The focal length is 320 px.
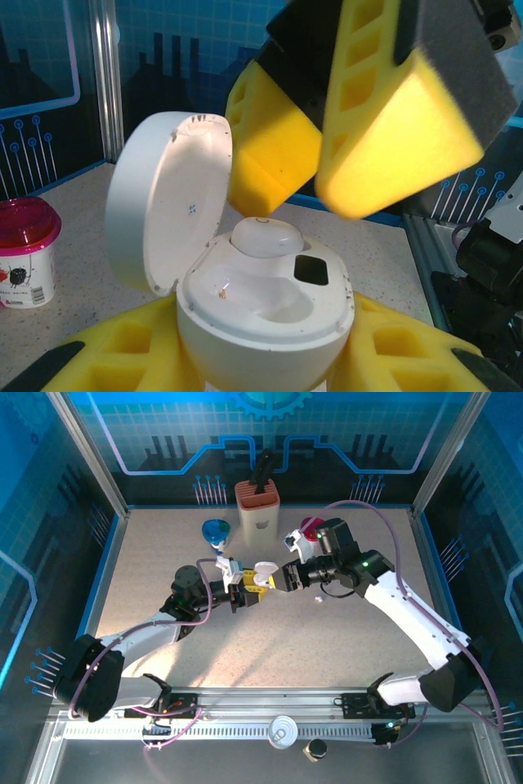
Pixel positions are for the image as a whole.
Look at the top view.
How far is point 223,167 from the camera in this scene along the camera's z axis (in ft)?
0.308

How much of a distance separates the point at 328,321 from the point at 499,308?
434 millimetres

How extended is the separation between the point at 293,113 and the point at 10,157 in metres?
0.644

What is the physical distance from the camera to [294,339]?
0.063m

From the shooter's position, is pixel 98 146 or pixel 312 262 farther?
pixel 98 146

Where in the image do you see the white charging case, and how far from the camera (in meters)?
(265, 327), 0.064 meters

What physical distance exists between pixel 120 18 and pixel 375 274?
0.737 meters

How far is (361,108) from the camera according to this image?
0.243 ft

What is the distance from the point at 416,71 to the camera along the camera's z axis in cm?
6.5

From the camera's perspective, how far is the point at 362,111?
73 millimetres

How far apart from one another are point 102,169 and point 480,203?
839 mm

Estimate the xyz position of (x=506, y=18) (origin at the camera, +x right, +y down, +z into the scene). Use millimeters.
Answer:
(83, -60, 107)

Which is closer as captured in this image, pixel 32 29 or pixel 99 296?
pixel 99 296

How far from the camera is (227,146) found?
0.301ft

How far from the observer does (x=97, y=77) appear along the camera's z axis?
2.382ft

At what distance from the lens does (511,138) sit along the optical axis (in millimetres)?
604

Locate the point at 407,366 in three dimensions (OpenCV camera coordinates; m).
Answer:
(0.029, 0.033, 0.061)

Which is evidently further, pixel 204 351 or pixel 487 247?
pixel 487 247
